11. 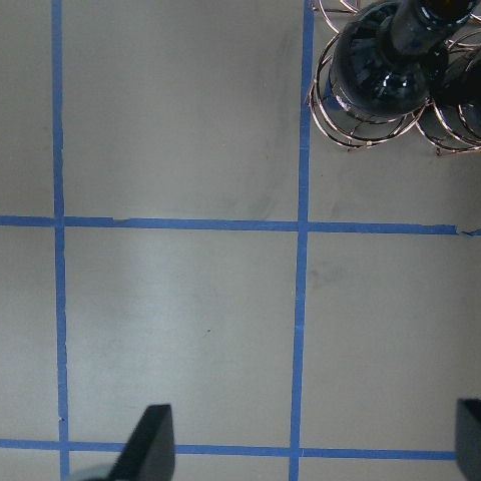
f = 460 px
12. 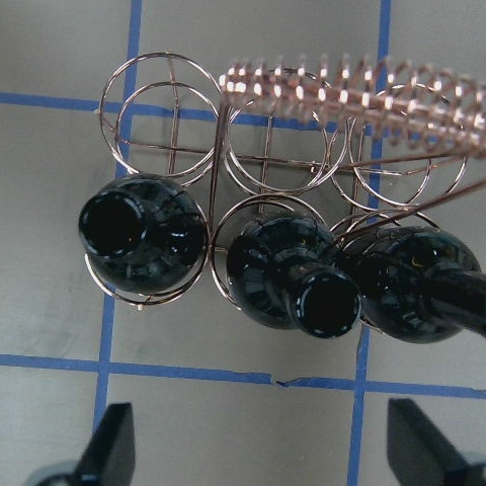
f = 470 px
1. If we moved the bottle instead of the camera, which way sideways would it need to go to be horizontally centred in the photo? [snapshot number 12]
right
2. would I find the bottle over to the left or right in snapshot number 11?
right
